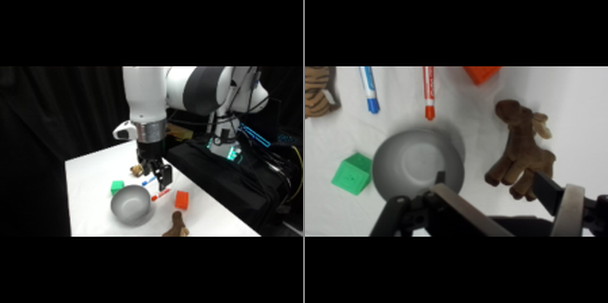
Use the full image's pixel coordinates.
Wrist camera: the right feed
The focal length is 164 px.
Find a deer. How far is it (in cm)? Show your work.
Location: (523, 150)
Edge pixels: (516, 198), (528, 108)
Span in the image = √((528 − 516)² + (198 − 108)²) = 91 px
Actual span ≈ 18.5 cm
Depth = focal length × actual span / span in the image = 164 × 18.5 / 91 = 33.3 cm
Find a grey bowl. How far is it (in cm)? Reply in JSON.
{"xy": [419, 164], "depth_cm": 36.0}
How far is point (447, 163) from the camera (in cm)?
35.7
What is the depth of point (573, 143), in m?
0.361
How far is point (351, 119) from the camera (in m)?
0.332
